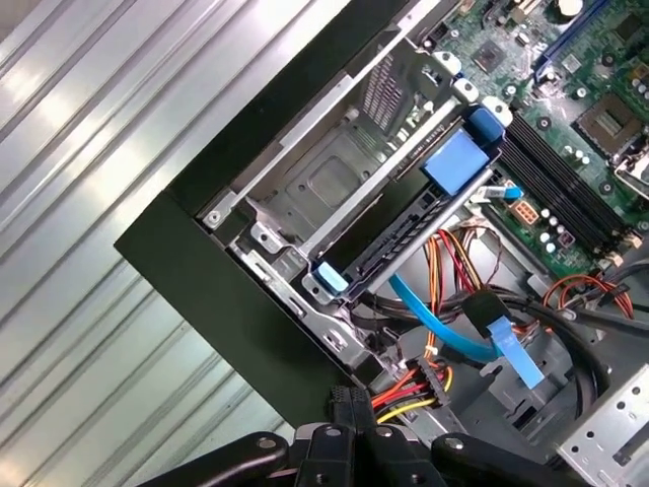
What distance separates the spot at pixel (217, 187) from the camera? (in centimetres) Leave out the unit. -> 18
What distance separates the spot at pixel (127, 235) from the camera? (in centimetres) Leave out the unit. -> 18
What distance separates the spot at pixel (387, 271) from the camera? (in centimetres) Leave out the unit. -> 20
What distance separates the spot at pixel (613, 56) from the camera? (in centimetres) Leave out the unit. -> 33
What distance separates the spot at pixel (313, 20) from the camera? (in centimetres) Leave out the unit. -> 35
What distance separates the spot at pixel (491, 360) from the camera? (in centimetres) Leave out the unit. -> 21
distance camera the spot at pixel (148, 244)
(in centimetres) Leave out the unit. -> 18
